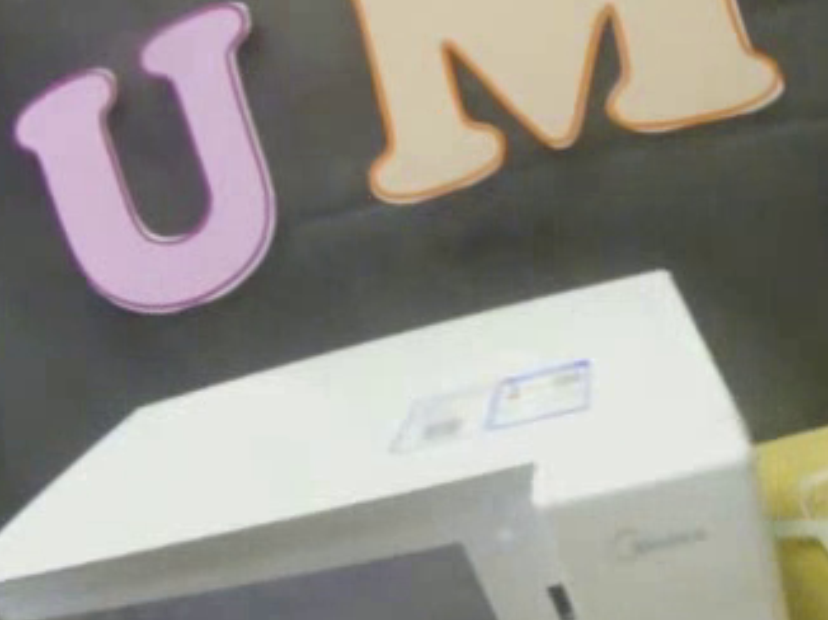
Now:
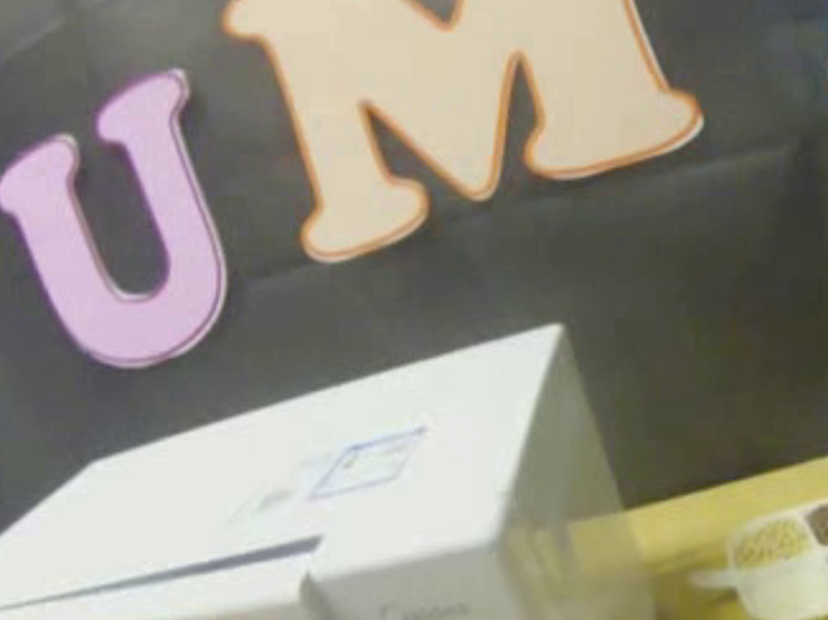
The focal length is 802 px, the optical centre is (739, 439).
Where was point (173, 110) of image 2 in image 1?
[231, 44]
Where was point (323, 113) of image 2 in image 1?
[402, 51]
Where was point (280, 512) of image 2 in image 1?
[456, 442]
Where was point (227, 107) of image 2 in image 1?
[293, 43]
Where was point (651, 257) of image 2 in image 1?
[723, 216]
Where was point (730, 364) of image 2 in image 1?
[790, 323]
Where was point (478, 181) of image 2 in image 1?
[559, 129]
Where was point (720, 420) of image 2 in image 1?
[776, 377]
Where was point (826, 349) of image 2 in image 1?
out of view
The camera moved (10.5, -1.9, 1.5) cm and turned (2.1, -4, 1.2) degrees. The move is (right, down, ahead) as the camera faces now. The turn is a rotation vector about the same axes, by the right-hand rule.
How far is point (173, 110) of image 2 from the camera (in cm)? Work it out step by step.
In image 1: (231, 44)
Lens distortion: too large to triangulate
Depth ≈ 54.8 cm
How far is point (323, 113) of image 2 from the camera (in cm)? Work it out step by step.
In image 1: (402, 51)
Lens distortion: too large to triangulate
Depth ≈ 57.0 cm
